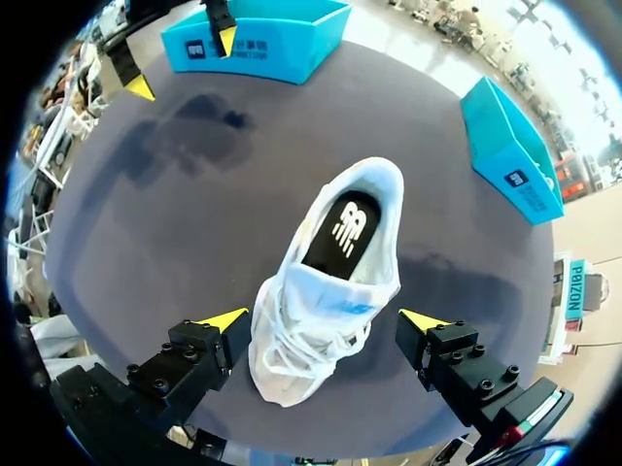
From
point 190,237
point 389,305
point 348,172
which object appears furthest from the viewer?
point 389,305

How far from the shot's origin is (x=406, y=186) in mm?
307

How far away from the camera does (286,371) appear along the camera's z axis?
16.4cm

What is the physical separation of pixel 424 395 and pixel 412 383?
0.049 meters

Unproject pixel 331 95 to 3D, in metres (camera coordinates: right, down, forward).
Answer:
(0.013, -0.272, 0.320)

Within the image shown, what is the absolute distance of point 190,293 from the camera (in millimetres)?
220

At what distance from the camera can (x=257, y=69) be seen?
11.15 inches

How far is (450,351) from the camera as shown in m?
0.061

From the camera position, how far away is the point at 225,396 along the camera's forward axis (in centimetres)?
19.8

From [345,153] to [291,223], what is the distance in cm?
14.0

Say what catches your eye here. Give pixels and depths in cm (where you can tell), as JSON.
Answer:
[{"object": "white shoe", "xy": [322, 316], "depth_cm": 14.5}, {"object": "dark insole", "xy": [347, 233], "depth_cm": 22.5}, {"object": "shoebox", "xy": [258, 38]}]

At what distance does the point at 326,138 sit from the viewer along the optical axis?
0.973 ft

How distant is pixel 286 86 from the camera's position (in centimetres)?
30.7

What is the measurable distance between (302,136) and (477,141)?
1.339 feet

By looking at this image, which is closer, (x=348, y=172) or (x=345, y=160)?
(x=348, y=172)

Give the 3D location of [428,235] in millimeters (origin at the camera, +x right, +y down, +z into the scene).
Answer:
(165, -5, 298)

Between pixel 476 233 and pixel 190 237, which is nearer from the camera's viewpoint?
pixel 190 237

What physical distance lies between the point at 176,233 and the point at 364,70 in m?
0.516
